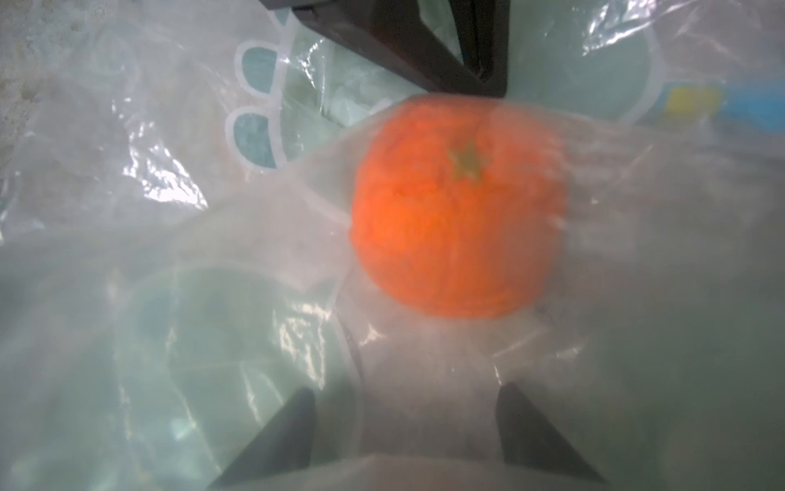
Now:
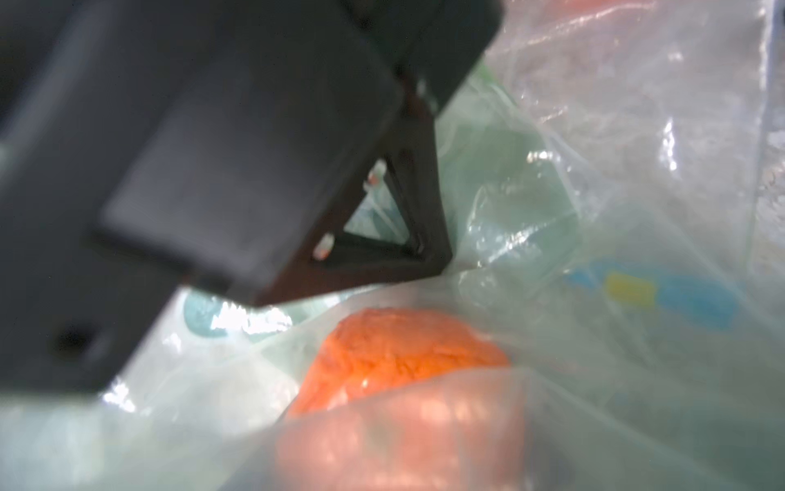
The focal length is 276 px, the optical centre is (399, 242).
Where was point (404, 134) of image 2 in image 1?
out of view
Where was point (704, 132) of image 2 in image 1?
out of view
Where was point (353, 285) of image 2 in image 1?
[437, 83]
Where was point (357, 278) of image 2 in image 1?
[442, 75]
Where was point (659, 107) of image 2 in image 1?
out of view
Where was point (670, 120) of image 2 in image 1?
out of view
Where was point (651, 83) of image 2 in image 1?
out of view
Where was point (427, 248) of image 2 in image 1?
[496, 77]
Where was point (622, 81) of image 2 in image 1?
out of view
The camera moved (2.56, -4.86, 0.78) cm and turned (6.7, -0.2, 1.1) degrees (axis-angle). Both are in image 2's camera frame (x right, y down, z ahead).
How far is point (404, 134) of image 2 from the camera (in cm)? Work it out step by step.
Match in image 1: out of view, so can't triangulate
Depth ~ 6.3 cm
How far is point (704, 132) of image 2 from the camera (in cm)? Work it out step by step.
Match in image 1: out of view, so can't triangulate
Depth ~ 12.6 cm
